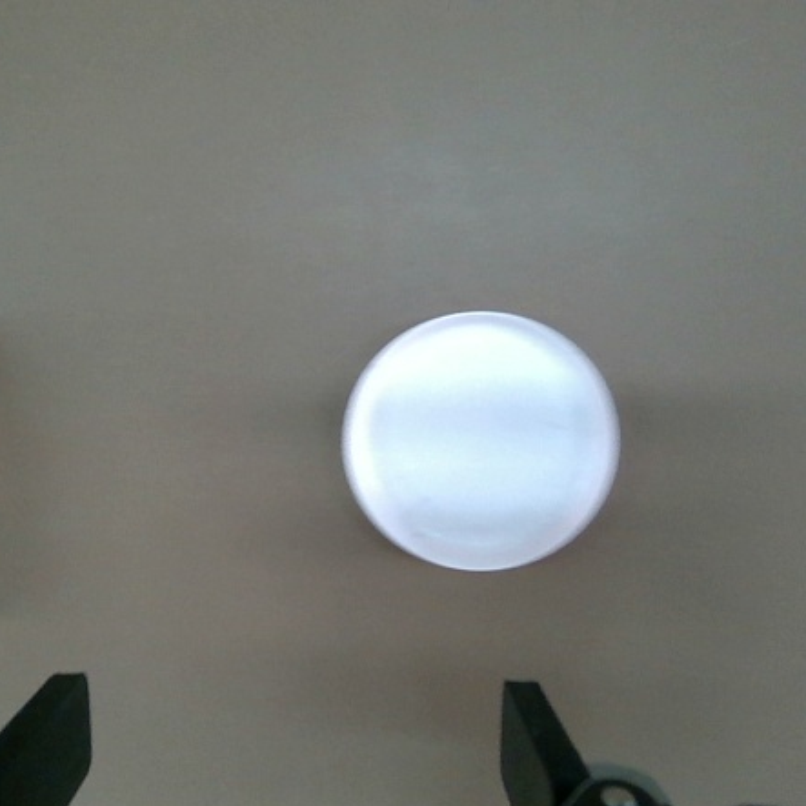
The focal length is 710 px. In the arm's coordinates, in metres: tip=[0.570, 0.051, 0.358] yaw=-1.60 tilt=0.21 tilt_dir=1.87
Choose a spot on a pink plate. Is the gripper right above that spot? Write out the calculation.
Pink plate: pixel (483, 443)
Where the gripper would land: (426, 433)
Gap right in the picture ≈ 0.040 m
Gap up in the picture ≈ -0.007 m
Picture right, in the arm's axes = (cos(yaw), sin(yaw)) = (cos(-1.60), sin(-1.60)) = (-0.029, -1.000)
Picture up, in the arm's axes = (-sin(yaw), cos(yaw)) = (1.000, -0.029)
Move = gap right · picture right + gap up · picture up = 0.040 · (-0.029, -1.000) + (-0.007) · (1.000, -0.029) = (-0.008, -0.040) m
Target = tip + move = (0.570, 0.051) + (-0.008, -0.040) = (0.562, 0.011) m
Distance to move = √((-0.008)² + (-0.040)²) = 0.041 m
Lined up (within 0.02 m)? 0.041 ≥ 0.02, so no
